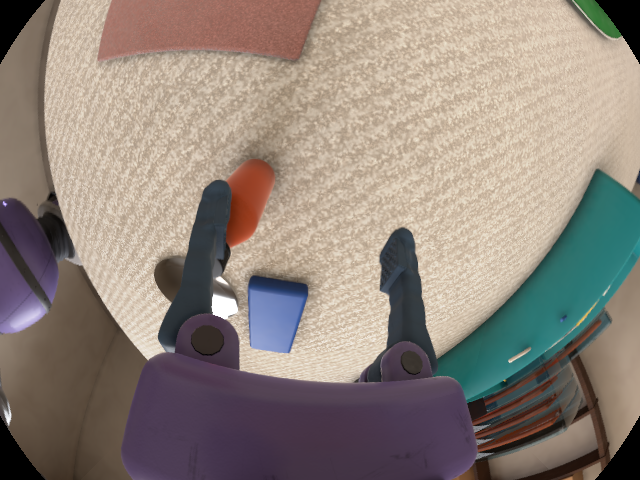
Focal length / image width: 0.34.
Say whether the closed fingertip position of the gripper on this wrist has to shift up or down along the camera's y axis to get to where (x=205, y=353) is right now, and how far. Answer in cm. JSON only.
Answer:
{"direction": "down", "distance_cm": 4.0}

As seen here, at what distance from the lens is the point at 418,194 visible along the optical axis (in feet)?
0.80

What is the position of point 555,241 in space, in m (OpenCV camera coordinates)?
(0.544, 0.003, 0.297)

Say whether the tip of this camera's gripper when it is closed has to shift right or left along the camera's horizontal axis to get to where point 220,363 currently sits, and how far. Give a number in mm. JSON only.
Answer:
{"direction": "left", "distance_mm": 21}

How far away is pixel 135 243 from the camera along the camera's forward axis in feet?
0.91

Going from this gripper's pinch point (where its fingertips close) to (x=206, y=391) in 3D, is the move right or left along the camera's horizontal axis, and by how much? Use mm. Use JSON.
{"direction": "left", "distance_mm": 17}

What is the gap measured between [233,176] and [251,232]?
0.06 m

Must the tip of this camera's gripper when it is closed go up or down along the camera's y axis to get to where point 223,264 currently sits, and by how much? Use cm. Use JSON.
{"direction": "down", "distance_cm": 2.5}

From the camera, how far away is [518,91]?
14.8 cm

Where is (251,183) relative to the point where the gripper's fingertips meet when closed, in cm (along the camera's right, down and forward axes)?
(-5.0, -3.4, 3.2)

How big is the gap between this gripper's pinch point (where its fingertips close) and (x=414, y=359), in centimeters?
9.7

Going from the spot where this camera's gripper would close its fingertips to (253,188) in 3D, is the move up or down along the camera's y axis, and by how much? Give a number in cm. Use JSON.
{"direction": "up", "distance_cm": 2.9}

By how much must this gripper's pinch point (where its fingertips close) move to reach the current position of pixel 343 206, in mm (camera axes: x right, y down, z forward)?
(32, -28, 118)

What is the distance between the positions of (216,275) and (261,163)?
13.0cm

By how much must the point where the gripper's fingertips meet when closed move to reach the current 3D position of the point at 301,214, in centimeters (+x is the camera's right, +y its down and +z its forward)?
(-1.7, -1.9, 12.3)

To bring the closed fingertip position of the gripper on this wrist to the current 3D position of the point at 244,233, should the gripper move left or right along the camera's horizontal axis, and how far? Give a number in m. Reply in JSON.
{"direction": "left", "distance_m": 0.048}

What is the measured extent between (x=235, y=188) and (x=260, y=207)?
0.03m

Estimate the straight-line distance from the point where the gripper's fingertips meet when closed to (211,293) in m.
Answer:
0.08

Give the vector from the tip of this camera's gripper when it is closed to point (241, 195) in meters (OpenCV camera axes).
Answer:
(-0.051, -0.020, 0.012)

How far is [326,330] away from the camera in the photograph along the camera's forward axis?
41.9 cm
